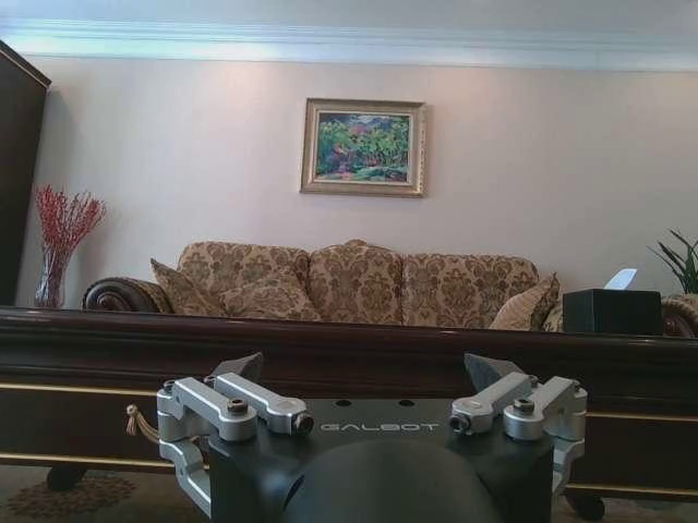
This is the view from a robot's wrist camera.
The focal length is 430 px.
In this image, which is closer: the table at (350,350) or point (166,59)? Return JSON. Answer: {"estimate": "table at (350,350)"}
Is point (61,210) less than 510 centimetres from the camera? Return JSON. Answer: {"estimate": true}
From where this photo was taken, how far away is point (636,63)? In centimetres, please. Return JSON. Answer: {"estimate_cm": 283.1}
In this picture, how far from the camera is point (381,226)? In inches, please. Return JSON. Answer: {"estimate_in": 107.1}
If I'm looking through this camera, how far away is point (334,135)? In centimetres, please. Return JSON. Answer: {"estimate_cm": 280.3}
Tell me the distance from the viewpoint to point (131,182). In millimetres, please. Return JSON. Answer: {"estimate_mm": 2801}
